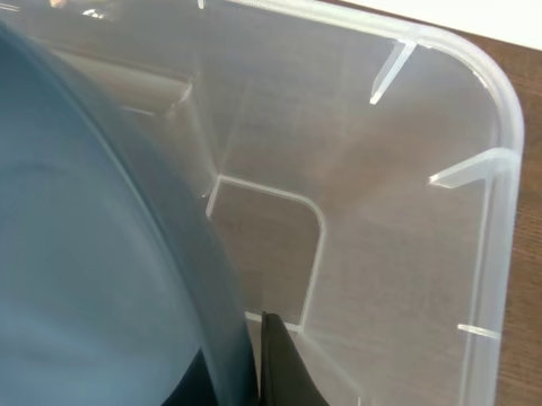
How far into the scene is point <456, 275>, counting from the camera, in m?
Maybe 0.232 m.
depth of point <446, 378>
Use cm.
I'd estimate 21.7 cm.
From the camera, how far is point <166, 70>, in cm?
24.5 cm, roughly.
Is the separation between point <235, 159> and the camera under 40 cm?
Yep
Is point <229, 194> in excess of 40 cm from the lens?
Nope
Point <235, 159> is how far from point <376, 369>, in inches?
Estimated: 5.9 in.
